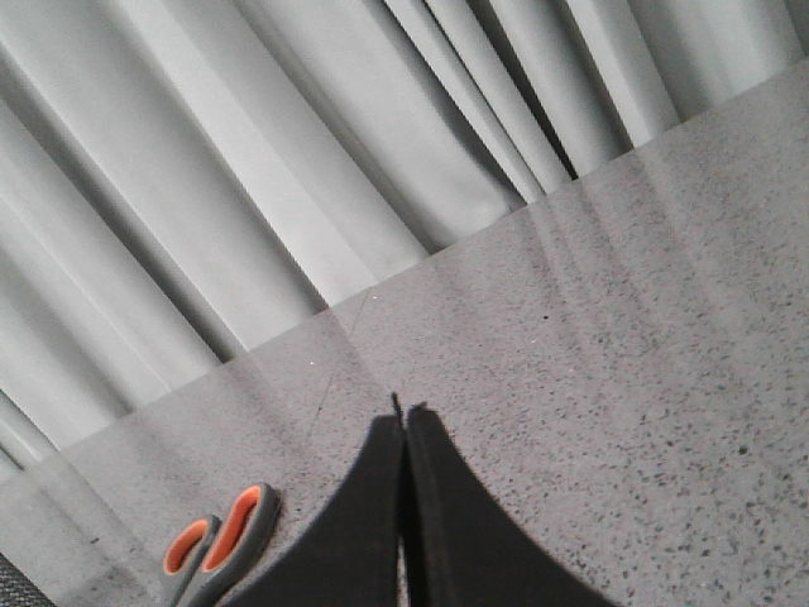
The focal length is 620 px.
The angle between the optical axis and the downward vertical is 73°.
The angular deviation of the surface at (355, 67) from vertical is 4°.
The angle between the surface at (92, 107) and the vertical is 3°.
